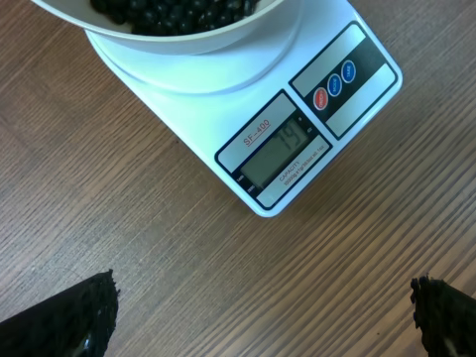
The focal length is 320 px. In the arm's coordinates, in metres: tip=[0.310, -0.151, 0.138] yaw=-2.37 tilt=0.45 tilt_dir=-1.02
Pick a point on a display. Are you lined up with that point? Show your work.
Display: at (278, 152)
Going straight down, the gripper lands at: (251, 220)
Offset right in the image: about 0.018 m
Offset up in the image: about 0.051 m
Image right, in the arm's axes = (cos(yaw), sin(yaw)) = (cos(-2.37), sin(-2.37)) = (-0.717, -0.697)
Image up, in the arm's axes = (-sin(yaw), cos(yaw)) = (0.697, -0.717)
Move = offset right * image right + offset up * image up = 0.018 * (-0.717, -0.697) + 0.051 * (0.697, -0.717) = (0.023, -0.049) m
New position = tip + move = (0.310, -0.151) + (0.023, -0.049) = (0.333, -0.200) m
Length of the move = sqrt(0.023^2 + (-0.049)^2) = 0.054 m
Lined up (within 0.02 m)? 0.054 >= 0.02, so no
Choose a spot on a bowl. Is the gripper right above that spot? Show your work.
Bowl: at (194, 43)
Going straight down, the gripper lands at: (251, 220)
Offset right in the image: about -0.029 m
Offset up in the image: about 0.092 m
Image right, in the arm's axes = (cos(yaw), sin(yaw)) = (cos(-2.37), sin(-2.37)) = (-0.717, -0.697)
Image up, in the arm's axes = (-sin(yaw), cos(yaw)) = (0.697, -0.717)
Move = offset right * image right + offset up * image up = -0.029 * (-0.717, -0.697) + 0.092 * (0.697, -0.717) = (0.085, -0.046) m
New position = tip + move = (0.310, -0.151) + (0.085, -0.046) = (0.395, -0.197) m
Length of the move = sqrt(0.085^2 + (-0.046)^2) = 0.097 m
Lined up (within 0.02 m)? 0.097 >= 0.02, so no
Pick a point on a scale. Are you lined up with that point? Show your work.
Scale: at (267, 102)
Going straight down, the gripper lands at: (251, 220)
Offset right in the image: about 0.009 m
Offset up in the image: about 0.084 m
Image right, in the arm's axes = (cos(yaw), sin(yaw)) = (cos(-2.37), sin(-2.37)) = (-0.717, -0.697)
Image up, in the arm's axes = (-sin(yaw), cos(yaw)) = (0.697, -0.717)
Move = offset right * image right + offset up * image up = 0.009 * (-0.717, -0.697) + 0.084 * (0.697, -0.717) = (0.052, -0.067) m
New position = tip + move = (0.310, -0.151) + (0.052, -0.067) = (0.362, -0.218) m
Length of the move = sqrt(0.052^2 + (-0.067)^2) = 0.085 m
Lined up (within 0.02 m)? 0.085 >= 0.02, so no
